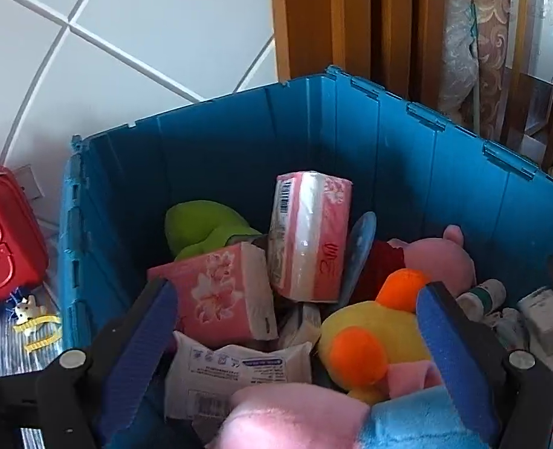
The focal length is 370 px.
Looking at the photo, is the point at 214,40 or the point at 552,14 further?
the point at 552,14

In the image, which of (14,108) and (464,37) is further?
(464,37)

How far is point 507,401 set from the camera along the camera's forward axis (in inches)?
2.57

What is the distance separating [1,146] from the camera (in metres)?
0.627

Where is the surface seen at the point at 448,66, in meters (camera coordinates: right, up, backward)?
(0.511, 0.460, -0.944)

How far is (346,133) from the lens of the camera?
0.535 meters

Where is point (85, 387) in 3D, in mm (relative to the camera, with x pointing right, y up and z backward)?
(-46, -40, -75)

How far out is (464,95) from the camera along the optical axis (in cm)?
100.7

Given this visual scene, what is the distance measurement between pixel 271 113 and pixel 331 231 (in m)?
0.271

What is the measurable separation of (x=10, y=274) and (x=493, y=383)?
2.414ft

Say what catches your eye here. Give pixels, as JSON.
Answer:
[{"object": "blue crate", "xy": [416, 163]}]

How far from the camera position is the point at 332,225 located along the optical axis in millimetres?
314

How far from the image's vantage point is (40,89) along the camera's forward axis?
606mm

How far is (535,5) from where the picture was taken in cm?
90.3

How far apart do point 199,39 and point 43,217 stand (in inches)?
21.22

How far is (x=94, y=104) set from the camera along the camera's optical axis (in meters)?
0.670

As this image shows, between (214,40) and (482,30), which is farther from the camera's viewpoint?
(482,30)

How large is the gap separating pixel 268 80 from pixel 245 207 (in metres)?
0.371
